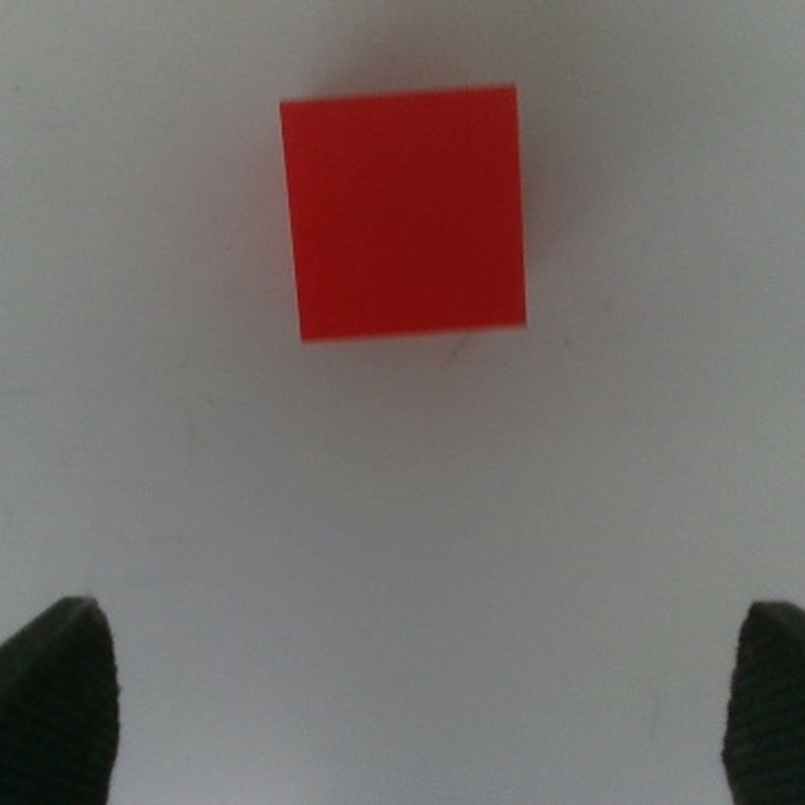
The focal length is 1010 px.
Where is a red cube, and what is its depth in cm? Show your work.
Pixel: (403, 159)
Edges: (398, 95), (414, 332)
Span in pixels = sqrt((414 - 398)^2 + (332 - 95)^2) = 238 px
Real span: about 4.8 cm
Distance from the camera = focal length * real span / span in pixels = 1010 * 4.8 / 238 = 20.4 cm
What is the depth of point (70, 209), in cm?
25.4
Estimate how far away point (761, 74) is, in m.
0.251
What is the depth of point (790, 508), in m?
0.272
